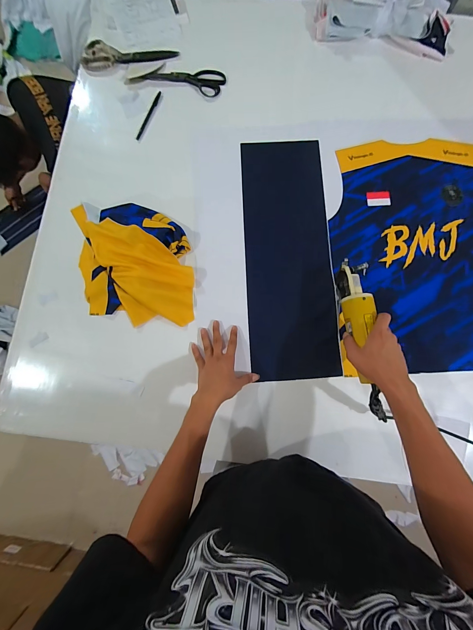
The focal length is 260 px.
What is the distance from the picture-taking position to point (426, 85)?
0.713 meters

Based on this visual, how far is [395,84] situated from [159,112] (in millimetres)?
643

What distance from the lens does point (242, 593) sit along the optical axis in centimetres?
19.6

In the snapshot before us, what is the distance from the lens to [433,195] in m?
0.630

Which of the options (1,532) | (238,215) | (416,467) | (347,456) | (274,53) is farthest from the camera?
(1,532)

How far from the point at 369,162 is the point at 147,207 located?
1.835 ft

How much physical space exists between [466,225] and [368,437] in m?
0.545

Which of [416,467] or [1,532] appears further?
[1,532]

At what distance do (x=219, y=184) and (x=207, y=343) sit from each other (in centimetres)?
39.2

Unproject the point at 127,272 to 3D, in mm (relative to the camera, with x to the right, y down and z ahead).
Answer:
(-241, -93, 577)

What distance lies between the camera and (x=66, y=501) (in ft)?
3.995

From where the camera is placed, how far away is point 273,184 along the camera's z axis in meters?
0.643

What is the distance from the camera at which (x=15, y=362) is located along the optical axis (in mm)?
555

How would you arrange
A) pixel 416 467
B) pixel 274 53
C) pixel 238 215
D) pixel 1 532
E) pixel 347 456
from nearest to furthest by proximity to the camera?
1. pixel 416 467
2. pixel 347 456
3. pixel 238 215
4. pixel 274 53
5. pixel 1 532

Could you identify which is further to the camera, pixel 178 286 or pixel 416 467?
pixel 178 286

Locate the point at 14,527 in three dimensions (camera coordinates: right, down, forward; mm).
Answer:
(-1017, 976, 1193)

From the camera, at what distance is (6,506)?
1.216 meters

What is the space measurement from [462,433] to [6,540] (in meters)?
1.778

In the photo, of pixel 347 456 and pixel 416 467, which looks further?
pixel 347 456

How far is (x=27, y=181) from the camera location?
1.458 meters

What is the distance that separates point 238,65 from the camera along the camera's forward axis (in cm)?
68.2

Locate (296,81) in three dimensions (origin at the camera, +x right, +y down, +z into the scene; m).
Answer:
(0.159, -0.625, 0.696)

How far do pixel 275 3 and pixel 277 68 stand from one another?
0.592 feet
